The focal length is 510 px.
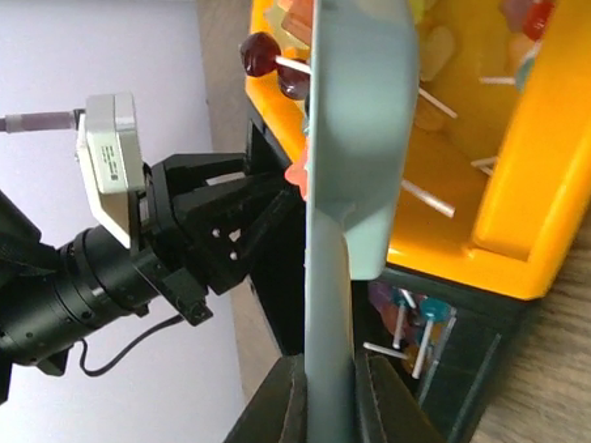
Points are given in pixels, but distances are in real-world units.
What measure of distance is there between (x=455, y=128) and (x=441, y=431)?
0.449 feet

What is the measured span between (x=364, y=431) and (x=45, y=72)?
824 mm

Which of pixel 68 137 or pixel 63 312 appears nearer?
pixel 63 312

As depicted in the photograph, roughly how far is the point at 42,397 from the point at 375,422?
0.815 metres

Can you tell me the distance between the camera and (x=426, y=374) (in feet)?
0.699

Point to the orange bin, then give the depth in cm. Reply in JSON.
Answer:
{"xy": [587, 110], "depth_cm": 13.0}

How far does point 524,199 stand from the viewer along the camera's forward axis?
150mm

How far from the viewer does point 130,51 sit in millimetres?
801

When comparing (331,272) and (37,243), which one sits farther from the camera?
(37,243)

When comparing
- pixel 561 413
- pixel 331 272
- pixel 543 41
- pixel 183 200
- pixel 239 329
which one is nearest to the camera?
pixel 331 272

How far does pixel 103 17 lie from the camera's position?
78.8 cm

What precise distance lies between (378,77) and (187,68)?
2.552 ft

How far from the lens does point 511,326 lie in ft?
0.580

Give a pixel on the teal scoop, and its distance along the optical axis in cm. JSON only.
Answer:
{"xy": [352, 84], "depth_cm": 10.9}

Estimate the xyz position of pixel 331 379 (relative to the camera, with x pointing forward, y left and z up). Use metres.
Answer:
(0.085, -0.006, -0.026)

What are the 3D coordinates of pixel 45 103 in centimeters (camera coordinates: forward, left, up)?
(76.0, 36.8, 17.4)

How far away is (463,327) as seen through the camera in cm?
18.9

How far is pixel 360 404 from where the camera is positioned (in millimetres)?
78

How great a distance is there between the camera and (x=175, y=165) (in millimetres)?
320
